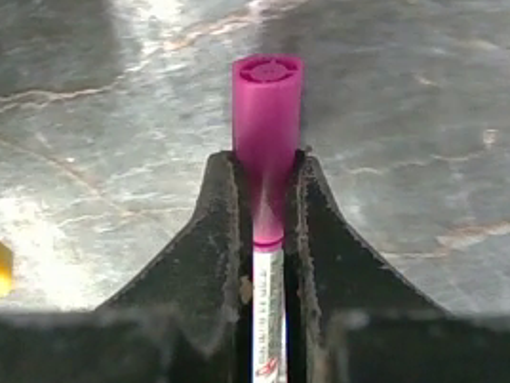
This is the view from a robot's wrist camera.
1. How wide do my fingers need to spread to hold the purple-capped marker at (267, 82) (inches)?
0.4 in
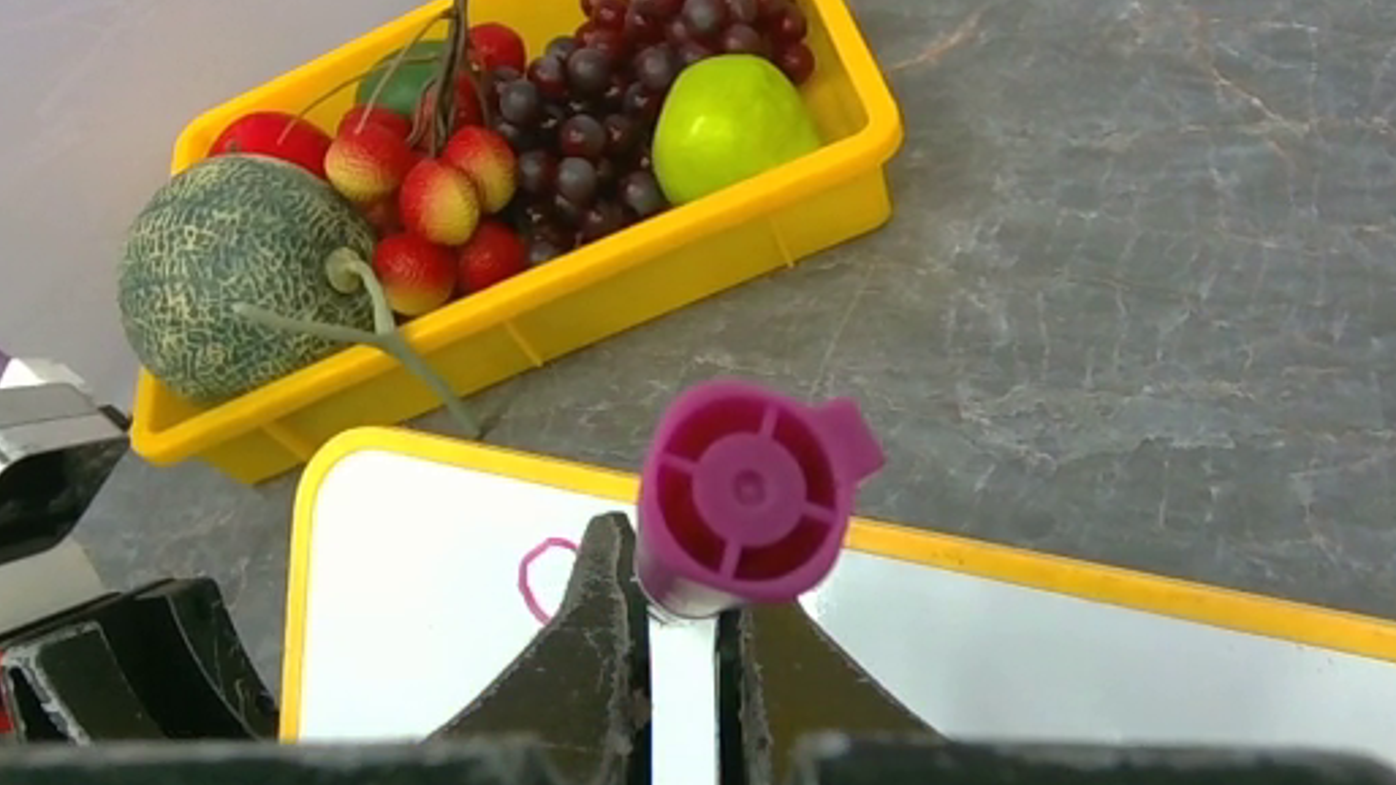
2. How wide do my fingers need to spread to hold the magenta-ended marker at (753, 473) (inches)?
0.6 in
